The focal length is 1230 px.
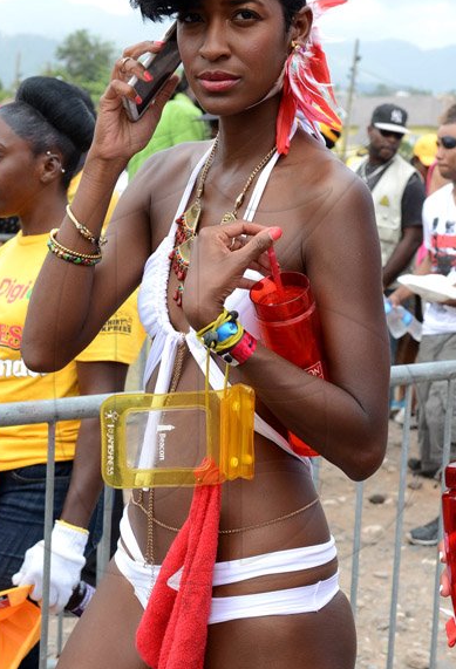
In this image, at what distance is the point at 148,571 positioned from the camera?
2.10 m

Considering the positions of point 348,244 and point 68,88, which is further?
point 68,88

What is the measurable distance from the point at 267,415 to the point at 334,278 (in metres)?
0.26

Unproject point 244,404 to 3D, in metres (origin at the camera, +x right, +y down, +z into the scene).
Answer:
(0.03, 0.11, 1.94)

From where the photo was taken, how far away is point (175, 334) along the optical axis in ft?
6.74

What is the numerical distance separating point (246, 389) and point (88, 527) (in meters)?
1.25

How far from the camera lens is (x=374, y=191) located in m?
7.54

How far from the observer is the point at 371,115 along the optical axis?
7915 mm

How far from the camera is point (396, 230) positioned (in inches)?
295

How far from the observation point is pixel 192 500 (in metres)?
2.01

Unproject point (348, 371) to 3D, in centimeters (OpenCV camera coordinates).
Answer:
(19, 6, 191)

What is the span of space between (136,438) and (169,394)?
120 mm

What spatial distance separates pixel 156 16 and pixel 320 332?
57cm

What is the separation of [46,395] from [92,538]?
0.46 meters

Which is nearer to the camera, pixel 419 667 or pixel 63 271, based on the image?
pixel 63 271

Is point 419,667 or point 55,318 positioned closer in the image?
point 55,318

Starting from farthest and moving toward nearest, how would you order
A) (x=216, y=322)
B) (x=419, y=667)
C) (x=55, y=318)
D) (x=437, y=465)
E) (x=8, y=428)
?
(x=437, y=465) → (x=419, y=667) → (x=8, y=428) → (x=55, y=318) → (x=216, y=322)

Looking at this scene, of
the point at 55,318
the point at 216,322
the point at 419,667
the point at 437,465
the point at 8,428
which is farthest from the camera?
the point at 437,465

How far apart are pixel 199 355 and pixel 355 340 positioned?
0.26m

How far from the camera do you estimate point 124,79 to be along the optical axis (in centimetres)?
206

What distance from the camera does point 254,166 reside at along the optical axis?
2077mm

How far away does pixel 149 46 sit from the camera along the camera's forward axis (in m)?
2.05

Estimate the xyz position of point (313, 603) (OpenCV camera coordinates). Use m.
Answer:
(0.14, 0.44, 2.03)
